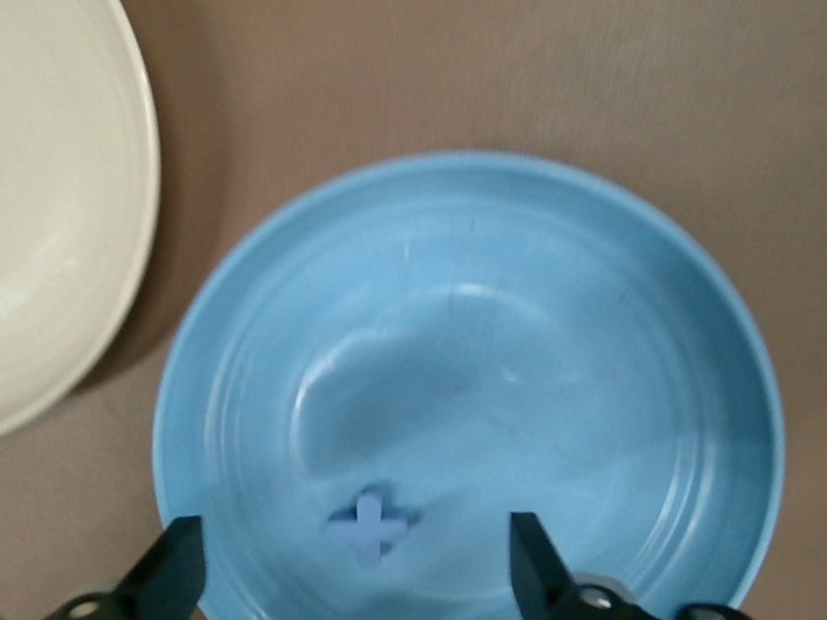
In this picture, how far from the camera is the small blue letter @ column 372, row 523? [centimetres] No need to be exact. Spell it out.
Answer: nineteen centimetres
